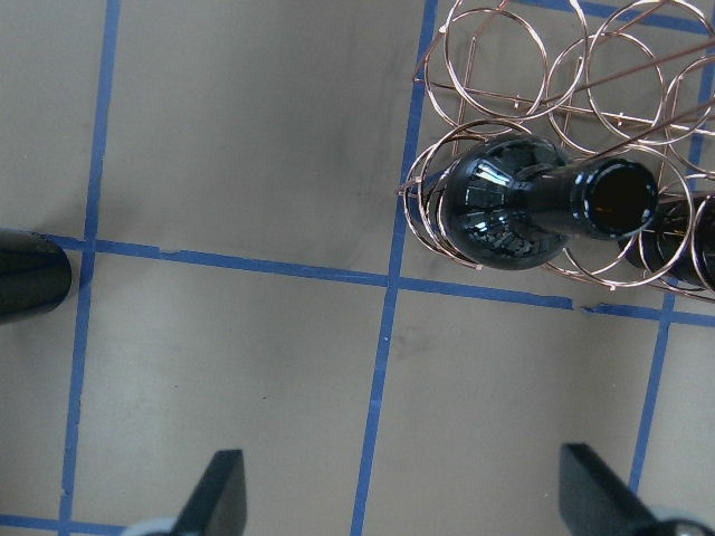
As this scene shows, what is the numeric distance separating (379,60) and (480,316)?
0.735ft

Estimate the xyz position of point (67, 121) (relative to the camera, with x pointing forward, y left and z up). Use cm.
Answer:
(40.2, 23.2, 11.2)

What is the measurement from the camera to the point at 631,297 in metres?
0.44

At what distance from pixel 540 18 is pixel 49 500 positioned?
1.859ft

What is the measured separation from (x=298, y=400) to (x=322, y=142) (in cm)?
21.4

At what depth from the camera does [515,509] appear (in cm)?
45.2

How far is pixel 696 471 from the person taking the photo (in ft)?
1.50

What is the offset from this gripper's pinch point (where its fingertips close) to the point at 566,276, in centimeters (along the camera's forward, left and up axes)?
(21.8, -13.7, 5.2)

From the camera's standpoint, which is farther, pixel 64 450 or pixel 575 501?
pixel 64 450

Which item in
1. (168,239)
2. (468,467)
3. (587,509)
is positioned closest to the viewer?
(587,509)

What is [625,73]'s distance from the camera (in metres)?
0.42

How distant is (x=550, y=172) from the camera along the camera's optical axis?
8.21 inches

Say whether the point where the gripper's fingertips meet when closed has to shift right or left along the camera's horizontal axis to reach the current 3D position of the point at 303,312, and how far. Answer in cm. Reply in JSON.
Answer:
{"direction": "left", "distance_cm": 6.1}

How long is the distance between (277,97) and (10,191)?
0.732 ft

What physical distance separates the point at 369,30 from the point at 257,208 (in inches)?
6.53

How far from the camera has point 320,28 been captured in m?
0.41

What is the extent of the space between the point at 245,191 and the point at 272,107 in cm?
7.0

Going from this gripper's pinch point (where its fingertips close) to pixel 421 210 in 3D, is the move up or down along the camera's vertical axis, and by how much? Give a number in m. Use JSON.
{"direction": "up", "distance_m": 0.093}

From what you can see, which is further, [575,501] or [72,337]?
[72,337]

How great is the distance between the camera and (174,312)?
420 mm

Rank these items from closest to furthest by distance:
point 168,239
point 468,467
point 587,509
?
1. point 587,509
2. point 168,239
3. point 468,467

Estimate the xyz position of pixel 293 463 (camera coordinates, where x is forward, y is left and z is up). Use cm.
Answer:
(43.8, 6.0, -16.9)

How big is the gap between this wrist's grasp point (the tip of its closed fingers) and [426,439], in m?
0.30

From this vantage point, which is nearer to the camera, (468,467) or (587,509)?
(587,509)

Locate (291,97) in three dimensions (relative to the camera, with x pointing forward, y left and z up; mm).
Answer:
(409, 58, 132)

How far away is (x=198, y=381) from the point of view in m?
0.43

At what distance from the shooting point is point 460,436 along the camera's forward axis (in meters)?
0.44
